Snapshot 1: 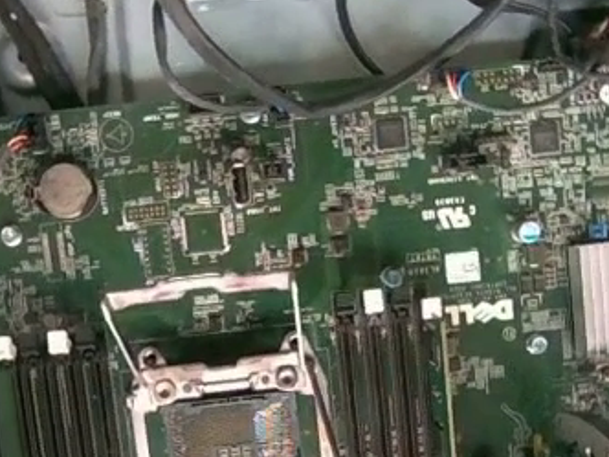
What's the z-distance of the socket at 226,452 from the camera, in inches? 10.8 inches
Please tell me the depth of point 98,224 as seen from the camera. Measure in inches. 10.9 inches
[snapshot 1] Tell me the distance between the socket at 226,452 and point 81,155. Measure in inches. 5.0 inches
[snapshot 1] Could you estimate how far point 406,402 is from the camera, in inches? 10.9 inches
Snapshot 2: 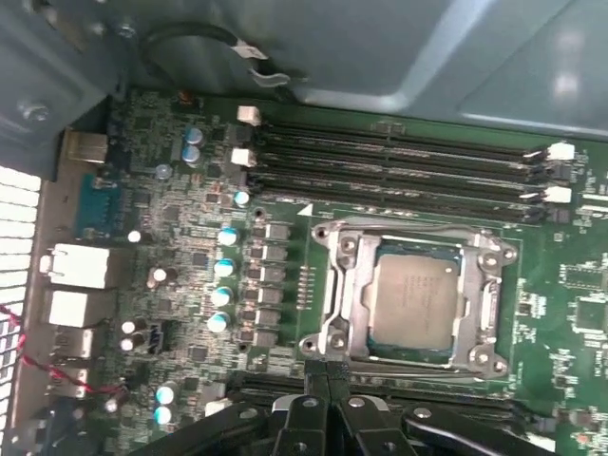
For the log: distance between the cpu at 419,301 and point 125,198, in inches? 6.1 inches
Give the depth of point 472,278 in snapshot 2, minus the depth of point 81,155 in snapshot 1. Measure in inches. -3.7 inches
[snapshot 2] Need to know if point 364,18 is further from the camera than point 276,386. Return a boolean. false
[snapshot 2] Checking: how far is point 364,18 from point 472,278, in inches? 5.0 inches
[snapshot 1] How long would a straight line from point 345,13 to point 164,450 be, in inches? 7.1 inches
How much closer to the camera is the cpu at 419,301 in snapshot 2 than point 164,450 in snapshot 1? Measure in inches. 3.8 inches
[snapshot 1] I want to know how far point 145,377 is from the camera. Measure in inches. 10.4 inches
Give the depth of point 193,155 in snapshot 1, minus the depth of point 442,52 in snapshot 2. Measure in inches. 5.6 inches
